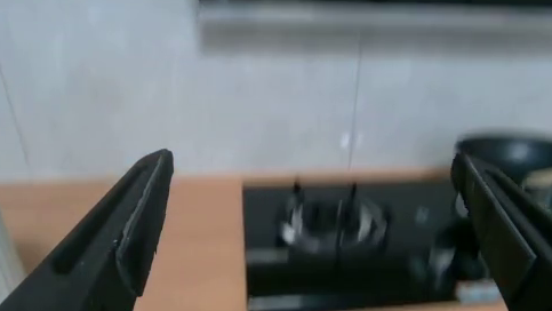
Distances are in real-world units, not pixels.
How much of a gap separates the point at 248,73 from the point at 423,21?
0.38m

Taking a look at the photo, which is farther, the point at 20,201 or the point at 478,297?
the point at 20,201

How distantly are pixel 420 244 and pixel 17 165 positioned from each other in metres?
0.88

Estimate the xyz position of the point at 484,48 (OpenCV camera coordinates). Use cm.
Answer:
(49.6, -25.5, 88.9)

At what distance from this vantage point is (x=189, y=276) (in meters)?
0.58

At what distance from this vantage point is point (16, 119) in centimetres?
82.4

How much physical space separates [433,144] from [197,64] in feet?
2.05

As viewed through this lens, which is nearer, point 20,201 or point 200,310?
point 200,310

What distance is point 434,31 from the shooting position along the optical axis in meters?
0.86

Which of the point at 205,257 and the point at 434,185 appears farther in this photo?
the point at 434,185

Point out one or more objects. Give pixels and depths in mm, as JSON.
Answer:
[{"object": "pan", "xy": [518, 154], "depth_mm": 837}, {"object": "stove", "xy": [358, 252], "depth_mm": 642}]

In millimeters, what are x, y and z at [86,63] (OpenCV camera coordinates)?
(-393, -190, 795)

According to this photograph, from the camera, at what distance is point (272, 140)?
909 mm

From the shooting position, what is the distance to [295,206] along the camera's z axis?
77.8cm

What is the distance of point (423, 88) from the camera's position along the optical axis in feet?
2.98

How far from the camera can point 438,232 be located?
27.49 inches

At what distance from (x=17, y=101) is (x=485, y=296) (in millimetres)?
958

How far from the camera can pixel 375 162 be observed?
3.182ft
